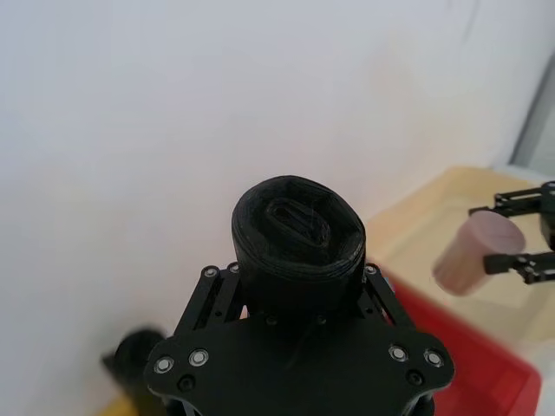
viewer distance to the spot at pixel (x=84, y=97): 0.195 m
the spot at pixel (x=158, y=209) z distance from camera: 0.258 m
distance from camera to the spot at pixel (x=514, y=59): 0.597 m
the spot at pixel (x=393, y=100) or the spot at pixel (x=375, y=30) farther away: The spot at pixel (x=393, y=100)
